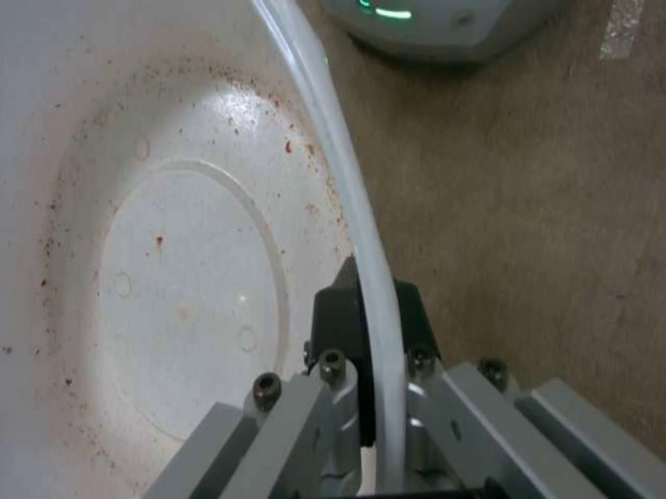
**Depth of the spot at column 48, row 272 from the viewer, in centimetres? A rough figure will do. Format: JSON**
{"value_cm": 17}

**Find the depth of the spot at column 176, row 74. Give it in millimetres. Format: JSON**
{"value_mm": 158}

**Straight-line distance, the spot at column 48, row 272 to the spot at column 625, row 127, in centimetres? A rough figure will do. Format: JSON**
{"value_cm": 78}

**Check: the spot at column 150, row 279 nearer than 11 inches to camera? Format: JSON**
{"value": true}

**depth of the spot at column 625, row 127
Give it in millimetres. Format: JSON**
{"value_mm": 580}

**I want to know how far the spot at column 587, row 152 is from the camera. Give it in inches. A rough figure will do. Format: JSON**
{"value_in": 24}

